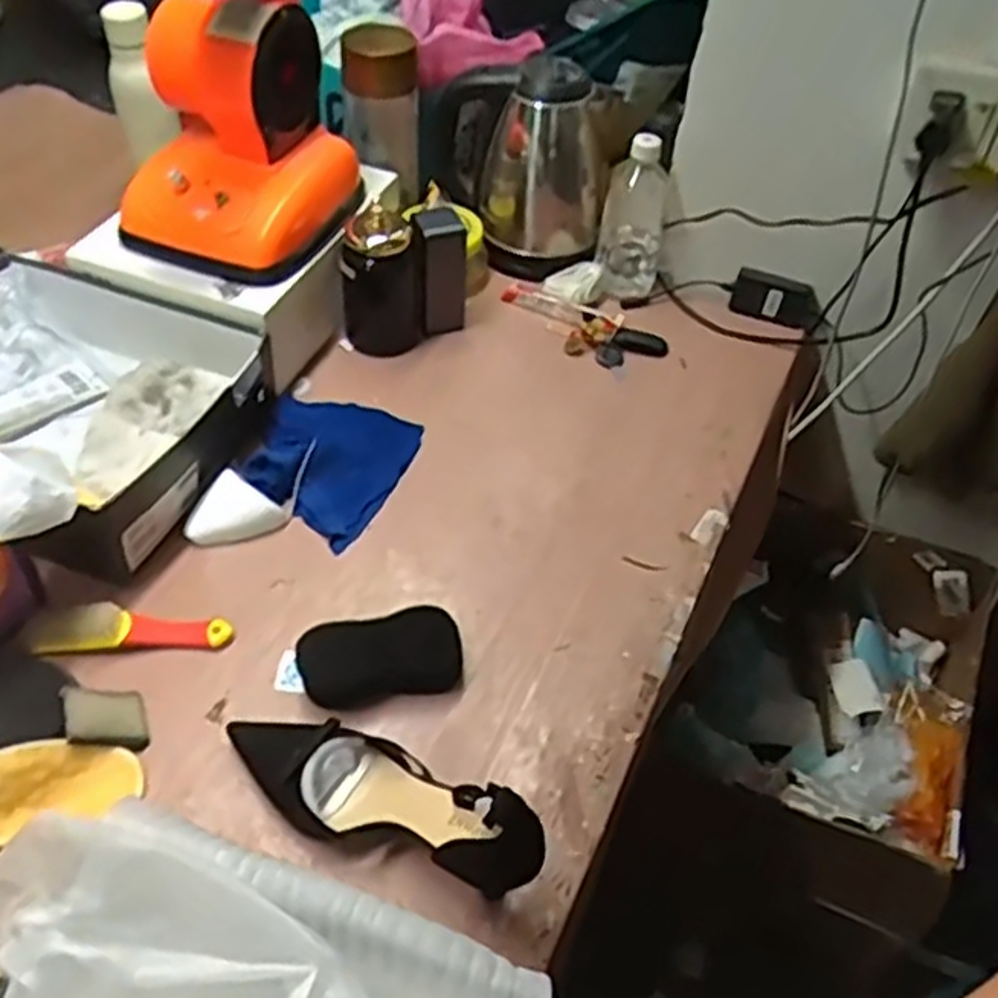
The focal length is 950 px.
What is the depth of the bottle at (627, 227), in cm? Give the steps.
Edges: (644, 132), (622, 301)
Physical size ≈ 19.6 cm
Apparent size = √((644 − 622)² + (301 − 132)²) = 170 px
Distance = focal length × physical size / apparent size = 950 × 19.6 / 170 = 109.5 cm
